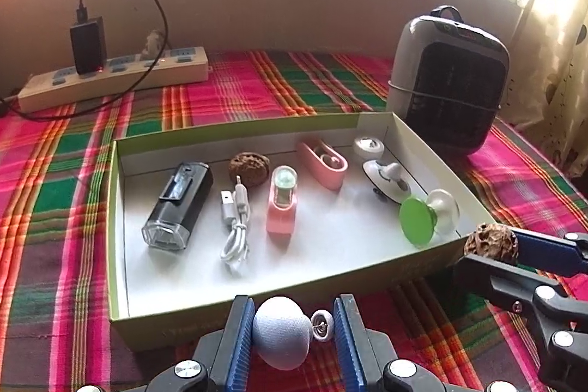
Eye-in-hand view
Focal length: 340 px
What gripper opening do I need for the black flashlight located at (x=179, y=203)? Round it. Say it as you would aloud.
three centimetres
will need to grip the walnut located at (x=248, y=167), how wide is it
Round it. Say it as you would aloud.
three centimetres
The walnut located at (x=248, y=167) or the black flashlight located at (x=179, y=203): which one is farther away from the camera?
the walnut
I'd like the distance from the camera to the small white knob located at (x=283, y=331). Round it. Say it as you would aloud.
ten centimetres
